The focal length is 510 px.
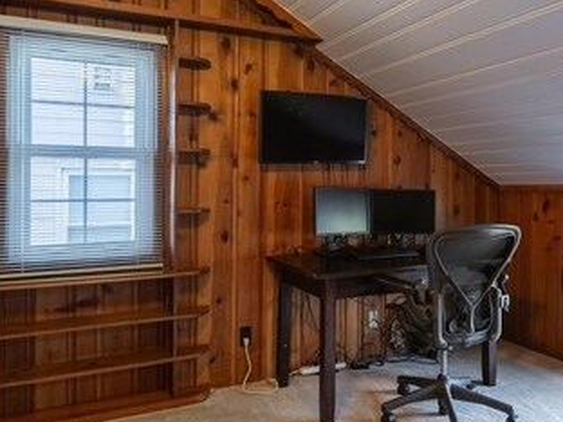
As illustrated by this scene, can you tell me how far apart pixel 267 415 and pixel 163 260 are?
996mm

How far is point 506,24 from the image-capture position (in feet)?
6.78

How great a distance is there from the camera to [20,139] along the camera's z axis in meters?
2.64

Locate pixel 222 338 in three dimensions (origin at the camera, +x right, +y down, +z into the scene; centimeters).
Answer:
(-33, 75, 313)

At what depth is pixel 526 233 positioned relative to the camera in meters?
3.63

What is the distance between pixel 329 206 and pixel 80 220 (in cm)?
139

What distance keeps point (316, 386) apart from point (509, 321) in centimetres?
174

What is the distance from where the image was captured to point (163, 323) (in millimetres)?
2974

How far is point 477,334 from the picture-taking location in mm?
2577

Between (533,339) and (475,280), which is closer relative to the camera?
(475,280)

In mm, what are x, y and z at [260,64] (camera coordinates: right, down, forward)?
(-114, -910, 3102)

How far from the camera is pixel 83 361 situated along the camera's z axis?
112 inches

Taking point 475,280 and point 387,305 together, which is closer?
point 475,280

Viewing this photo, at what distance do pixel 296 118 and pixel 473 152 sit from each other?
1329 millimetres

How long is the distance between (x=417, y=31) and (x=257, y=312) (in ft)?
6.20

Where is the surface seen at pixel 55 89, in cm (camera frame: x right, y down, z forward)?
(-114, -63, 270)

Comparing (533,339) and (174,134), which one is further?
(533,339)

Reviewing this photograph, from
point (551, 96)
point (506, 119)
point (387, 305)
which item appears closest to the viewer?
point (551, 96)

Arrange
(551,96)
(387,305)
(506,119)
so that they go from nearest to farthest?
(551,96) < (506,119) < (387,305)

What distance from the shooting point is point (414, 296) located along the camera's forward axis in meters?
2.70

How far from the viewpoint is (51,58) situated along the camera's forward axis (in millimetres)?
2669

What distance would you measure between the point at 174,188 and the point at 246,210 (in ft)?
1.73

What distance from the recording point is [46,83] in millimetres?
2677
